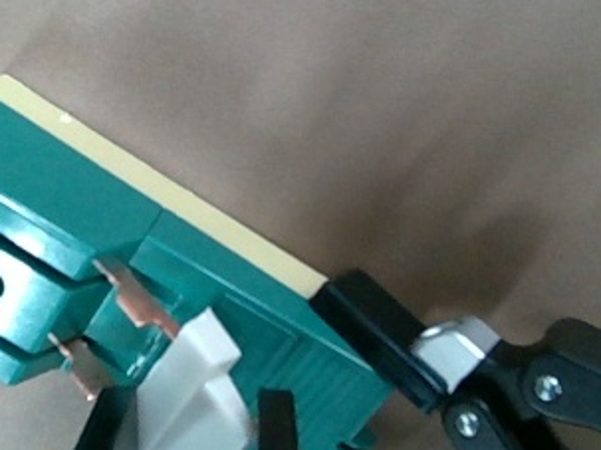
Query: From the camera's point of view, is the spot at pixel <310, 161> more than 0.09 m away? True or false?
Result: true
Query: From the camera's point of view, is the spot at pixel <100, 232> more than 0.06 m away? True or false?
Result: true
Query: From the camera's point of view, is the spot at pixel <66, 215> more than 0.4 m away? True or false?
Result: false
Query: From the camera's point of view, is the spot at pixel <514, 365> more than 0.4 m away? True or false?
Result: false
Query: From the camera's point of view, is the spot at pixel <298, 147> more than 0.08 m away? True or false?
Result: true
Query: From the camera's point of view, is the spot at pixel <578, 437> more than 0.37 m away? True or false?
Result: false
